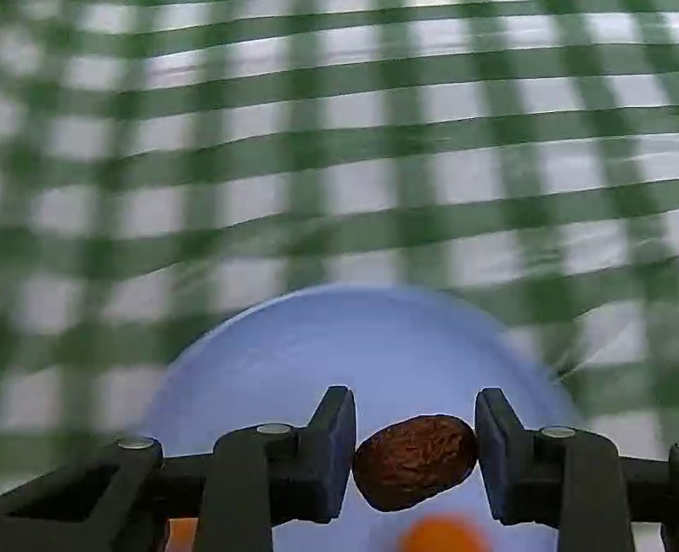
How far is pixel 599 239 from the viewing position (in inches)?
12.34

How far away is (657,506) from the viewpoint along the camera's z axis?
0.289 ft

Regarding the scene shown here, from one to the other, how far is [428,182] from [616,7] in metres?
0.21

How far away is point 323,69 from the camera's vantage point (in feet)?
1.28

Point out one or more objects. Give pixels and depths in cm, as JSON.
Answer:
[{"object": "checked cloth", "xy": [353, 23], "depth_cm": 41.0}, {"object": "blue bowl", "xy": [284, 353], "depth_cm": 29.3}, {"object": "brown date", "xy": [417, 462], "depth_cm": 12.9}]

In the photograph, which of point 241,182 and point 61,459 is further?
point 241,182

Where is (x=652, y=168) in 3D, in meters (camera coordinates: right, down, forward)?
(0.180, -0.062, 0.329)

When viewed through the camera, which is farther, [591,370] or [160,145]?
[160,145]

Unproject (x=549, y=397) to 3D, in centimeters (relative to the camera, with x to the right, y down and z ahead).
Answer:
(8.8, 5.2, 25.5)

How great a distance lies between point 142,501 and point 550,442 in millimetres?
67

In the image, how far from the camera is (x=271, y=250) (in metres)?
0.34

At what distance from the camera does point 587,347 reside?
286mm

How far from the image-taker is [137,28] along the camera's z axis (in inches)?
16.83

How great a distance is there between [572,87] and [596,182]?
7.4 centimetres

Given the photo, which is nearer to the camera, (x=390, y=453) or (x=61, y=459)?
(x=390, y=453)

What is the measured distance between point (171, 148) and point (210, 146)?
0.083 ft

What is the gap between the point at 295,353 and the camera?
0.963 ft

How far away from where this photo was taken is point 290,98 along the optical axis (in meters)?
0.38
